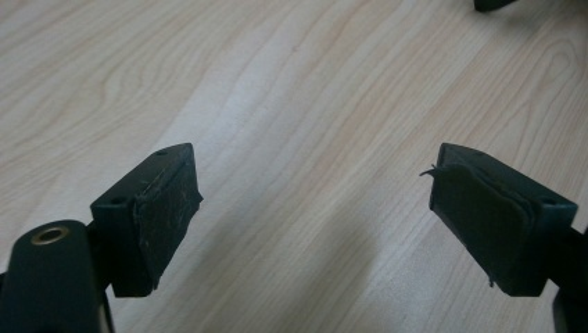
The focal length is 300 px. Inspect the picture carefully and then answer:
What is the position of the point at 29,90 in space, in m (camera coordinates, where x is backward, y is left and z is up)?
(-0.132, 0.117, 0.034)

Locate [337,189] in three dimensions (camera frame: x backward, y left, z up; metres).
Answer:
(-0.129, -0.019, -0.010)

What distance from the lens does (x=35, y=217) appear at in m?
0.111

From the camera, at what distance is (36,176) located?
117 millimetres

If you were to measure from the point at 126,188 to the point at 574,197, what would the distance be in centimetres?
18.7

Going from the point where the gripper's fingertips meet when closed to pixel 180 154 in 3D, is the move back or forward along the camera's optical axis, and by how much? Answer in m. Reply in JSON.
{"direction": "back", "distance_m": 0.020}

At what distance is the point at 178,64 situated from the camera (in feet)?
0.483

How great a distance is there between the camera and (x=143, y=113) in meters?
0.134

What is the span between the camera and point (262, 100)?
5.66 inches

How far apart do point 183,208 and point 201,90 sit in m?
0.071

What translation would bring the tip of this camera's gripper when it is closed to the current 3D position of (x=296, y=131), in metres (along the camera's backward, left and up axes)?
(-0.027, 0.009, 0.018)

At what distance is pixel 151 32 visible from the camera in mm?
154

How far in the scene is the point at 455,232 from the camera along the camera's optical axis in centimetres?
9.0

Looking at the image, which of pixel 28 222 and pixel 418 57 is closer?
pixel 28 222

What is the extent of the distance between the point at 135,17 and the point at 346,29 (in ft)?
0.373

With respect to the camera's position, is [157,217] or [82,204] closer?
[157,217]

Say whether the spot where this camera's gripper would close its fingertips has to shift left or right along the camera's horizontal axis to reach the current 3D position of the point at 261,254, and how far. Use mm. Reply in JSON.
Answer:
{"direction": "left", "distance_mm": 22}

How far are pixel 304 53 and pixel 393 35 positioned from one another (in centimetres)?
5.6

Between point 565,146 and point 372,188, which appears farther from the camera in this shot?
point 565,146

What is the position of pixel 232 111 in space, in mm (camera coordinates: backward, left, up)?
(-139, 29, 25)

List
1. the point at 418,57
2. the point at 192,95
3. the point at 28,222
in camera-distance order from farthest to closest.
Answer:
the point at 418,57 > the point at 192,95 > the point at 28,222

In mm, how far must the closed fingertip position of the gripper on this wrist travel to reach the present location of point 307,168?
21

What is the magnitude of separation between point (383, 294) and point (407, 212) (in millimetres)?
35

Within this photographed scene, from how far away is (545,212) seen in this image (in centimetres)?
6.2

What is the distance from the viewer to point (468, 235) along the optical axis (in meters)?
0.084

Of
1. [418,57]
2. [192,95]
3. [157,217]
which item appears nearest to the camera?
[157,217]

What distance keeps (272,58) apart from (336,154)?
0.202 feet
